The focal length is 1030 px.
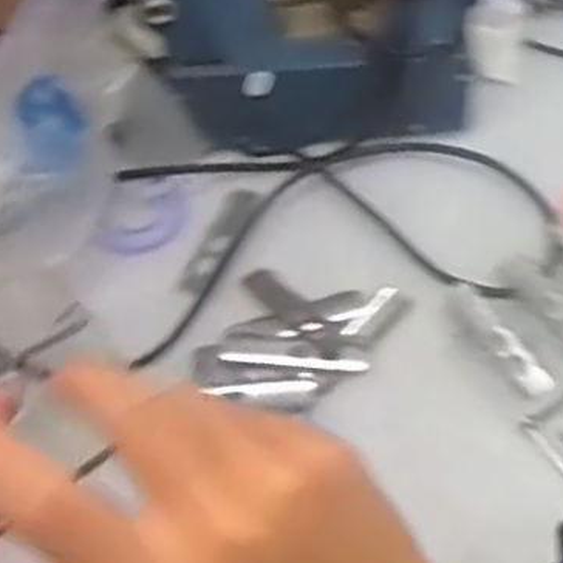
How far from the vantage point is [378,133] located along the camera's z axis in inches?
25.02

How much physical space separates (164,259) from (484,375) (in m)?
0.202

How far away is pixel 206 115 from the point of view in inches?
24.81

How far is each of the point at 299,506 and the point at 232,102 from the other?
0.394 meters

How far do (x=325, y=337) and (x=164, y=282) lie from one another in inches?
4.04

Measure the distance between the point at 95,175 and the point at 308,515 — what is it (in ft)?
1.254

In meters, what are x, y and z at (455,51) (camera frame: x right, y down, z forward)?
(0.104, -0.138, 0.613)

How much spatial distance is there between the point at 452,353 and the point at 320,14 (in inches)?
8.51

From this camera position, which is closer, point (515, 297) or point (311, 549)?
point (311, 549)

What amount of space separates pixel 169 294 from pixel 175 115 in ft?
0.345

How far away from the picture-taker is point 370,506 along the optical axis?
0.285m

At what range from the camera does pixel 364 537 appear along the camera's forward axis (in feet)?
0.926

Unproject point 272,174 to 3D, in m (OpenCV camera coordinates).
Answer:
(-0.004, -0.066, 0.640)

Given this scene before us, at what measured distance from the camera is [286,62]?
0.616 m

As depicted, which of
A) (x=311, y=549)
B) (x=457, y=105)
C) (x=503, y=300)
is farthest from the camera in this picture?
(x=457, y=105)

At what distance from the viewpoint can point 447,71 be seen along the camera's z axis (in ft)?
2.027

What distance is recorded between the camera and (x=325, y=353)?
57.5 cm

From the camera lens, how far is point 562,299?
0.571 m

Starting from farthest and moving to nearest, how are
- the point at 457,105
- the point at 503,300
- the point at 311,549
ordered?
1. the point at 457,105
2. the point at 503,300
3. the point at 311,549

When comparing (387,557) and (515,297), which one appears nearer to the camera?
(387,557)

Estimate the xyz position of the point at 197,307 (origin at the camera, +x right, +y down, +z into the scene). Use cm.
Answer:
(-4.7, 1.5, 60.5)

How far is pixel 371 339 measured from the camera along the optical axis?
575mm
